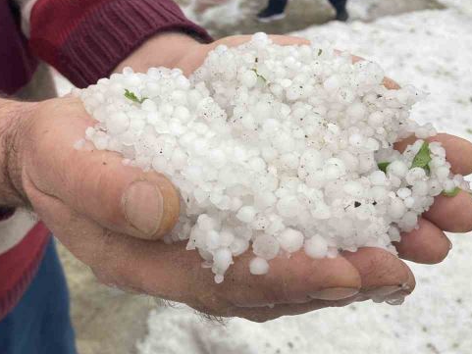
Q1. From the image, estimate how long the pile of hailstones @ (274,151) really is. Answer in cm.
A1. Roughly 15 centimeters at its longest.

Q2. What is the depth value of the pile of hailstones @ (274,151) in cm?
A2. That's 33 centimeters.

